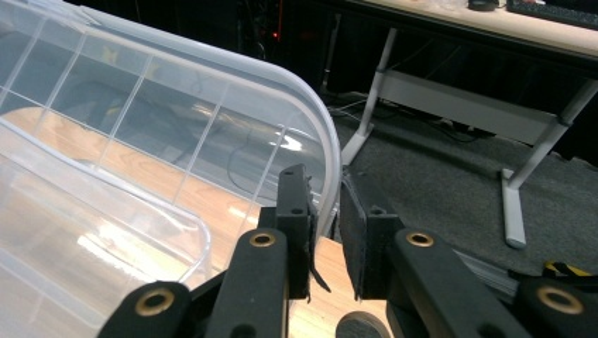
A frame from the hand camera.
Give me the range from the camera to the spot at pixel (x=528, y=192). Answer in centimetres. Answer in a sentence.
From the lens, the spot at pixel (x=528, y=192) is about 145.1 cm away.

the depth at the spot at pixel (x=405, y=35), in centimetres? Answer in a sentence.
The spot at pixel (x=405, y=35) has a depth from the camera of 144.1 cm.

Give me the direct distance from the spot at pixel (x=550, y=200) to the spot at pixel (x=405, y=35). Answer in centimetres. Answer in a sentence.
The direct distance between the spot at pixel (x=550, y=200) and the spot at pixel (x=405, y=35) works out to 103.4 cm.

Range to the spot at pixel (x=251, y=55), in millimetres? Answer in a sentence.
From the viewpoint of this photo, the spot at pixel (x=251, y=55) is 1615 mm away.

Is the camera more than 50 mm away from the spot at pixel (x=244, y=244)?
yep

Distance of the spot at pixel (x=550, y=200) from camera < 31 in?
nope

